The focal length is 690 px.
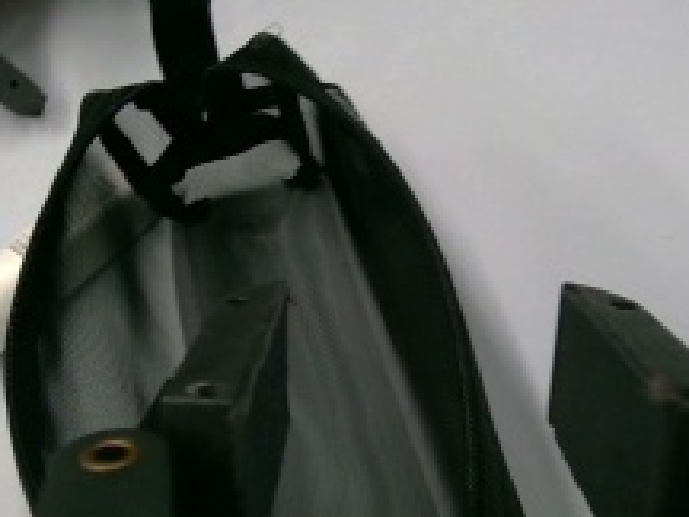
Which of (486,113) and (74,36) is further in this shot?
(74,36)

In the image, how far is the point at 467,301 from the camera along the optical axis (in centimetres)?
20.8

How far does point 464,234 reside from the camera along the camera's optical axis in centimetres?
22.3

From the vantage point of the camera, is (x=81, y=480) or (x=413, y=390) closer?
(x=81, y=480)

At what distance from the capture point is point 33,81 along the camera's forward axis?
1.018 feet

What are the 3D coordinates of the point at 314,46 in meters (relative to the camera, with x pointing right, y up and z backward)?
(-0.012, 0.087, -0.288)

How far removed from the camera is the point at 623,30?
263 mm

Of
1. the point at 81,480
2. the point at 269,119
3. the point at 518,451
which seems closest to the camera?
the point at 81,480

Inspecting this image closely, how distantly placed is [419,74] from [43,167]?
0.499 ft

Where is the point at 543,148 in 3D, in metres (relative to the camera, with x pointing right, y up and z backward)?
(0.068, 0.037, -0.237)

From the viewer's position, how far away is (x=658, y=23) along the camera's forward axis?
26.2 centimetres

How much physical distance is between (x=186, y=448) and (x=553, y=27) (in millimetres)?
246

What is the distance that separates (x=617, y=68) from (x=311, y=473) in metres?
0.180

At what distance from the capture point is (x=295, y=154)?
235mm

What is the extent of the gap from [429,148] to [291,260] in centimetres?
6.5

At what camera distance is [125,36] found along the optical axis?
31.6 centimetres

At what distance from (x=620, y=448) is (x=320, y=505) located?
0.371 feet

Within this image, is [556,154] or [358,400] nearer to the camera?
[358,400]

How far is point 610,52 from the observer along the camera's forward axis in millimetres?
258

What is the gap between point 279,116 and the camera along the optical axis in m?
0.222

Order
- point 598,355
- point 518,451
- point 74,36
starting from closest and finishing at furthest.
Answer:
point 598,355, point 518,451, point 74,36

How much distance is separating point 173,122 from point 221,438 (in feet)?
0.511

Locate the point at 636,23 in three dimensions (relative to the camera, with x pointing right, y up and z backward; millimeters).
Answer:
(111, 89, -264)
